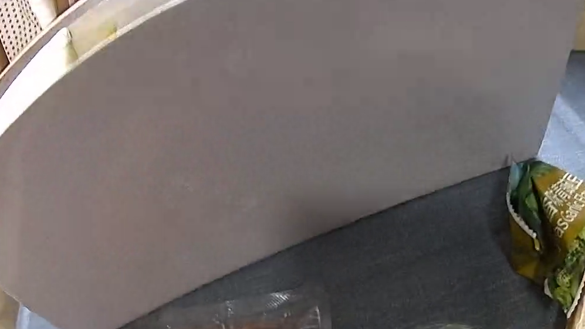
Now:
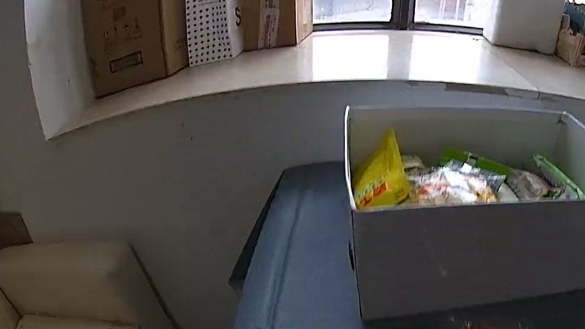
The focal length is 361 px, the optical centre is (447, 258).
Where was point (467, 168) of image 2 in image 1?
hidden
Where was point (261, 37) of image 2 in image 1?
out of view
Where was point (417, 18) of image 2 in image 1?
out of view
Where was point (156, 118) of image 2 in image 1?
out of view
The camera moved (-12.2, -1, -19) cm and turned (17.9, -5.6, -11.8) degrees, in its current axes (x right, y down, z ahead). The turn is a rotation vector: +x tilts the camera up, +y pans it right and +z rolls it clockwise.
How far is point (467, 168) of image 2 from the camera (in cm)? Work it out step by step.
Match in image 1: hidden, so can't triangulate
Depth ~ 39.3 cm
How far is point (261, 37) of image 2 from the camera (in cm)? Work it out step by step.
Match in image 1: out of view, so can't triangulate
Depth ~ 59.0 cm
